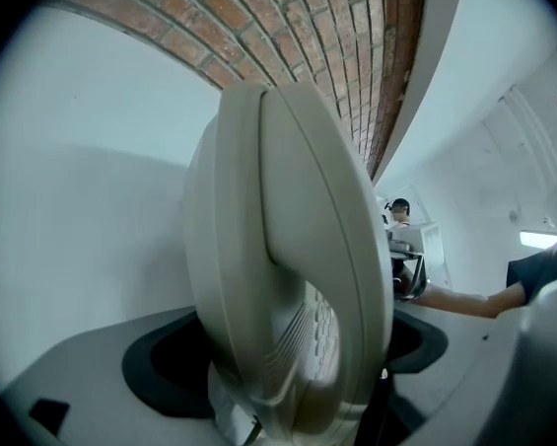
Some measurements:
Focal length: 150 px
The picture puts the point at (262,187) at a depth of 2.5 inches.
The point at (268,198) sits 2.5 inches from the camera.
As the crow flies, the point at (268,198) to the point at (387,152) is 56.9 inches.
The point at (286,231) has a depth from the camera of 2.4 inches.
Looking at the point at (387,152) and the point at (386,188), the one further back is the point at (386,188).
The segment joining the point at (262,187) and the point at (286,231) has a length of 0.9 inches.
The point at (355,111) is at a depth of 22.3 inches.
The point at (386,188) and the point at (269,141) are 108.3 inches apart.
